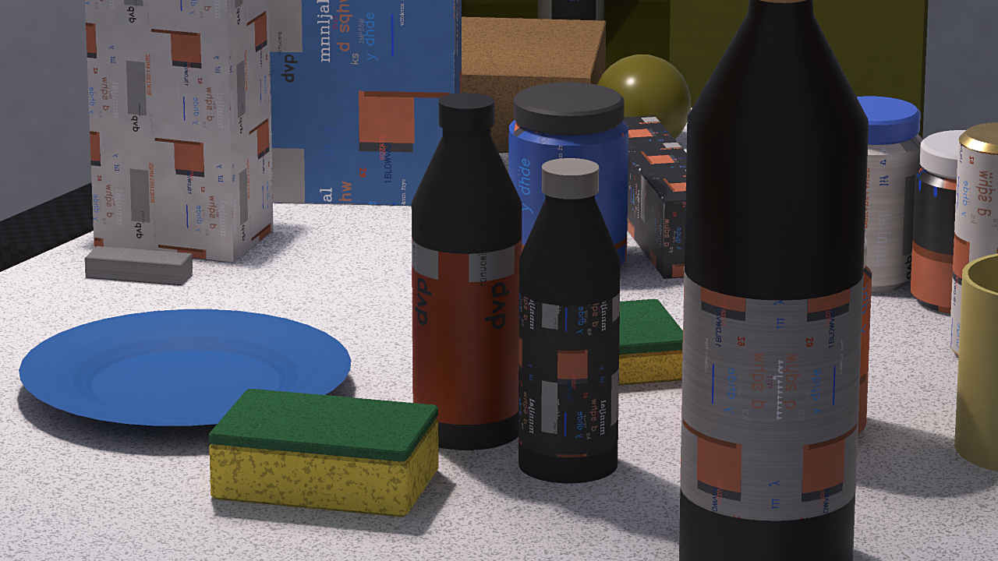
I'm about to grab the bottle located at <568, 333>. How wide is it?
=> 0.05 meters.
which one is more distant the block located at <139, 265> or the bottle located at <568, 333>
=> The block.
How long is the bottle located at <568, 333> physically?
=> 0.17 meters.
